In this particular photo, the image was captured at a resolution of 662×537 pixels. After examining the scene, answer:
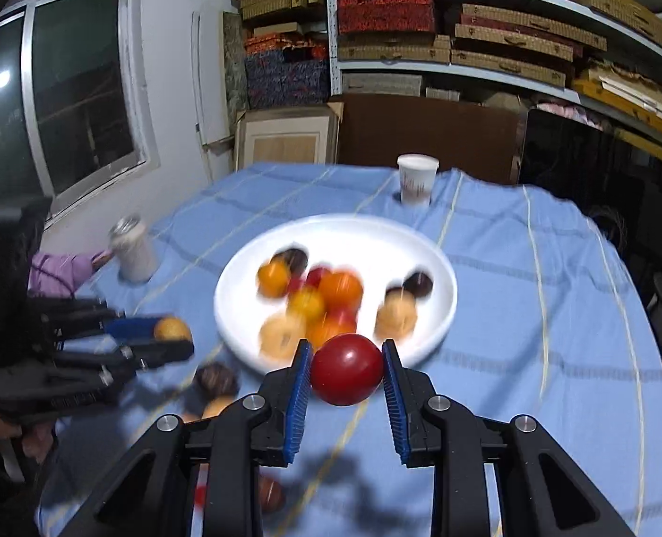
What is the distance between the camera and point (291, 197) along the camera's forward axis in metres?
0.568

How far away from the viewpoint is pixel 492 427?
6.3 centimetres

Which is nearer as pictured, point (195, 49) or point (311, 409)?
point (311, 409)

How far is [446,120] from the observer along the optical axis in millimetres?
1089

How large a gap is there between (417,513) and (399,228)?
1.057ft

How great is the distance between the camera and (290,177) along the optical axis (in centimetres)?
65.9

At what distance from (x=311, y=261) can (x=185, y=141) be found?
137.5 cm

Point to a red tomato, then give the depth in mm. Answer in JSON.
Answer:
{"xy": [346, 369], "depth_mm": 105}

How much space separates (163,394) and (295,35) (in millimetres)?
1914

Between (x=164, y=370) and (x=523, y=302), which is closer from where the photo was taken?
(x=164, y=370)

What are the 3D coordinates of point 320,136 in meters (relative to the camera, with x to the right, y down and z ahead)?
(-0.060, -0.648, 1.328)

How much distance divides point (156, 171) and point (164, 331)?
1399mm

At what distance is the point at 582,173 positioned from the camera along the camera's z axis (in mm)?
824

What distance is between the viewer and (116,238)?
0.333 meters

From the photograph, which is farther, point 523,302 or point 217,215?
point 217,215

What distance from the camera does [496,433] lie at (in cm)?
6.1

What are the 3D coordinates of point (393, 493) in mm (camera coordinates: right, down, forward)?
(42, 160, 158)

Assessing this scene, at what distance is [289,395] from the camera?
0.080 m
